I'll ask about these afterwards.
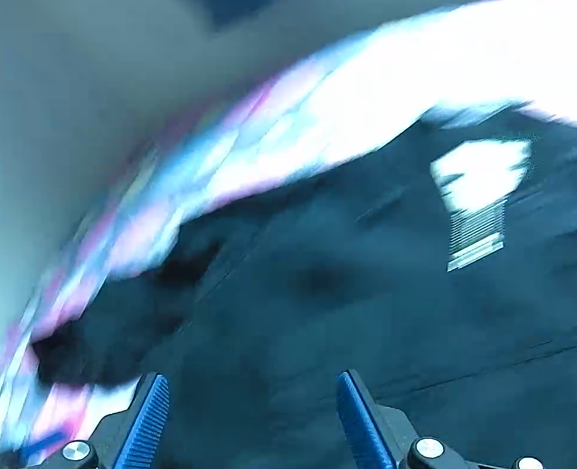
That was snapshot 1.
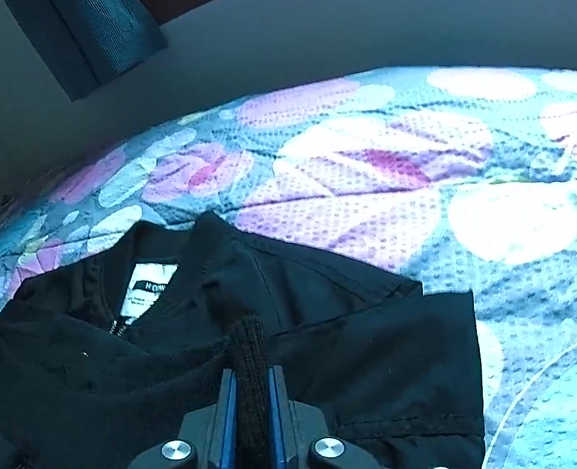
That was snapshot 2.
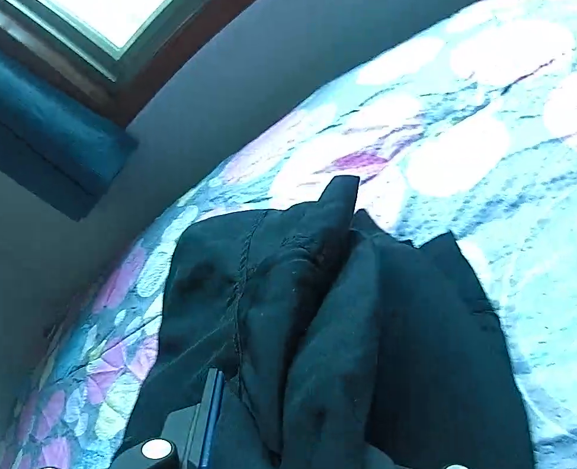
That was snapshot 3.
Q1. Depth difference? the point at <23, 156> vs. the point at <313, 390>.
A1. roughly 57.4 centimetres

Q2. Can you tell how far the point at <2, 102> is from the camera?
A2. roughly 60.1 centimetres

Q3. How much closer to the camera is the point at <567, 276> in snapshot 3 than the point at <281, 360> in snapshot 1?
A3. 6.5 centimetres

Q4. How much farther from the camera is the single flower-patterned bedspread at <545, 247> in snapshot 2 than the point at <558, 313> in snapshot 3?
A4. 3.6 centimetres

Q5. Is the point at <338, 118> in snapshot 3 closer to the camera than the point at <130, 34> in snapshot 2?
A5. yep

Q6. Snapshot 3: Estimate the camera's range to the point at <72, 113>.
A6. roughly 72.1 centimetres

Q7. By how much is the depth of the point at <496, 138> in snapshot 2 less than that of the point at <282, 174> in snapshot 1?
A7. 13.4 centimetres

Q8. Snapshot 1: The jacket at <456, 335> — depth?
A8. roughly 17.5 centimetres

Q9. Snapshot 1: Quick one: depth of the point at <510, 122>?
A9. roughly 25.7 centimetres

